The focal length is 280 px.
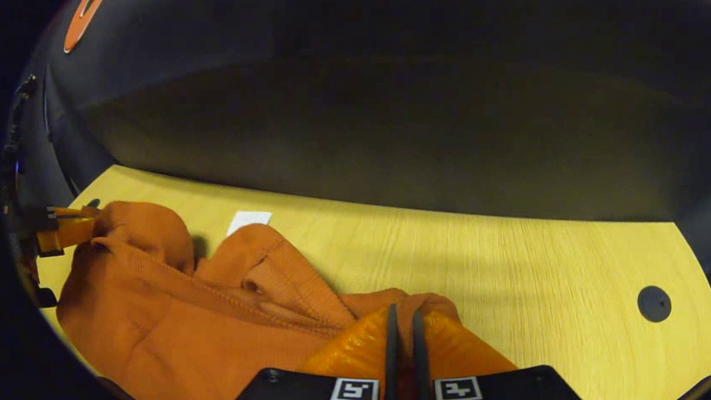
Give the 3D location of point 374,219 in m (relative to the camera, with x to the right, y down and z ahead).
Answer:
(0.018, 0.022, 0.271)

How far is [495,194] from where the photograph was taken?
226 mm

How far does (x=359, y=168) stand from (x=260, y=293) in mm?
150

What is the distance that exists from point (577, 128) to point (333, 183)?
0.228 m

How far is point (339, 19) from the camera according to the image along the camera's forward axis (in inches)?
5.25

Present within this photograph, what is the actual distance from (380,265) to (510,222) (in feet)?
0.468

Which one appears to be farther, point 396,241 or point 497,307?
point 396,241

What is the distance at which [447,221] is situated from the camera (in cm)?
25.8

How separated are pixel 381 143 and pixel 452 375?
7.30 inches

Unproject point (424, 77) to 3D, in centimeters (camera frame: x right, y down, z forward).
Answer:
(4.2, -9.0, 15.5)

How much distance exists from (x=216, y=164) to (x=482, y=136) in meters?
0.286

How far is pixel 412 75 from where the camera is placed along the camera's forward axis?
0.510 feet

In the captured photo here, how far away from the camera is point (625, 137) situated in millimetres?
130

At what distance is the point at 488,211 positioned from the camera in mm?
249

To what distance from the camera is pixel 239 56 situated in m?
0.169

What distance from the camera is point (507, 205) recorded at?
234mm

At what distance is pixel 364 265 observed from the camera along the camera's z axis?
226 millimetres

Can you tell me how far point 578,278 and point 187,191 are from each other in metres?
0.488

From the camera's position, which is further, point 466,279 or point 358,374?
point 466,279

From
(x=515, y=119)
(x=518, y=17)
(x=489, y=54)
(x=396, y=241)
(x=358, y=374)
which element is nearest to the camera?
(x=358, y=374)

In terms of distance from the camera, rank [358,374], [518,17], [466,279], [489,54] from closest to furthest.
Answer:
[358,374] → [518,17] → [489,54] → [466,279]

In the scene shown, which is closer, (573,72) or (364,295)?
(573,72)

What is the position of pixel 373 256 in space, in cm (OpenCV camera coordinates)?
(1.5, 5.6, 23.3)
